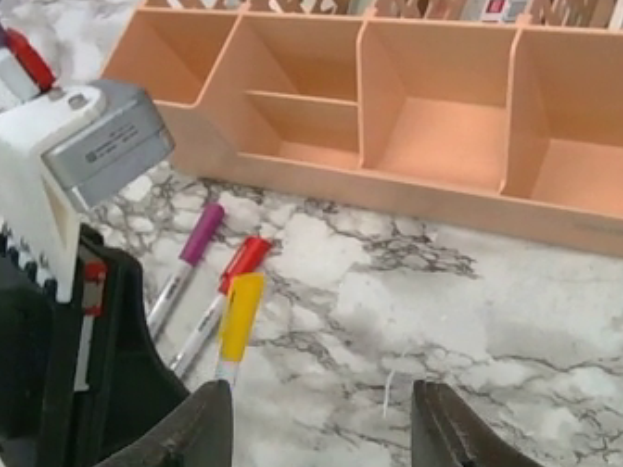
Input: If I push the peach organiser located at [408, 117] from its left side, will it move away from the centre or toward the centre of the photo?
Output: Away from the centre.
Input: If you stood where the camera is, facing the same way, which way, right or left, would you turn your head to look straight at the peach organiser located at [408, 117]?
Output: Right.
Input: Which way should the purple-ended pen located at [201, 238] be pushed to move it toward the middle of the photo, right or left?
Output: Right.
